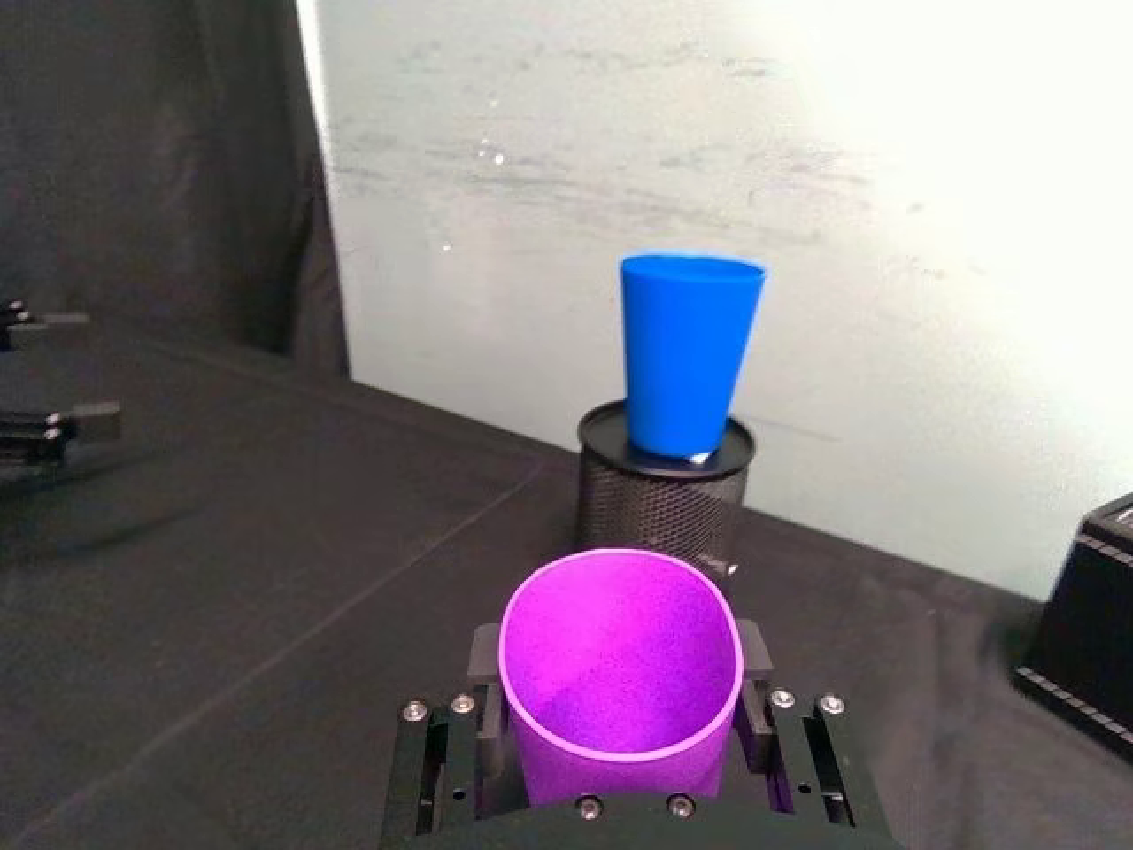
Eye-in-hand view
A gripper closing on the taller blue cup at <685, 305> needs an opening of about 50 mm.
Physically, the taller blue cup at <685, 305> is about 95 mm in length.
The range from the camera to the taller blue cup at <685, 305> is 281 mm.
